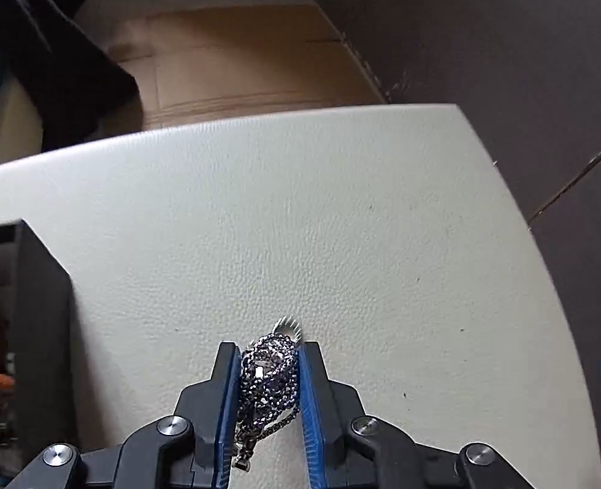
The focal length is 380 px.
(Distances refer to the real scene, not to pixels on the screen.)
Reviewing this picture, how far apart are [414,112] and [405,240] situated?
4.27 inches

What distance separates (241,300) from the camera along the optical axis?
176 millimetres

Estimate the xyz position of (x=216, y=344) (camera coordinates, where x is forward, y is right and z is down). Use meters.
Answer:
(0.165, -0.038, 0.046)

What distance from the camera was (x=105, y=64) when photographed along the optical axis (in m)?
0.63

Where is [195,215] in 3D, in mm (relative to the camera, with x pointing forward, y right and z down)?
(191, -54, -15)

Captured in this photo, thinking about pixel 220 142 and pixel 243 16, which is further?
pixel 243 16

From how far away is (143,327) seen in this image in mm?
161

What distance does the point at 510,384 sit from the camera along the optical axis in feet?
0.59

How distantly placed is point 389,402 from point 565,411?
12.8cm

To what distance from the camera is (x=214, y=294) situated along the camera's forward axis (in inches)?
6.89

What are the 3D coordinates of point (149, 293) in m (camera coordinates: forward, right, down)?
(0.169, -0.072, 0.023)

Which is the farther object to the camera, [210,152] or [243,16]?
[243,16]

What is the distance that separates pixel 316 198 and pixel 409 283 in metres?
0.07

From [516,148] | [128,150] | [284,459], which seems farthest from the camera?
[516,148]

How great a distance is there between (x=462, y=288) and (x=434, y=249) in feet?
0.09

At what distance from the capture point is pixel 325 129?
0.23 meters

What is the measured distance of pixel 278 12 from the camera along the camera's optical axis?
105.3 centimetres

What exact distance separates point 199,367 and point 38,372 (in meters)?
0.07

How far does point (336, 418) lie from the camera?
81mm

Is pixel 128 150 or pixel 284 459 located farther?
pixel 128 150

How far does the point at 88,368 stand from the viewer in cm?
14.7

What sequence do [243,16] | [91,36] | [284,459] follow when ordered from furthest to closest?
[243,16]
[91,36]
[284,459]

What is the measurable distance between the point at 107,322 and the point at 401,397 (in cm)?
14.6
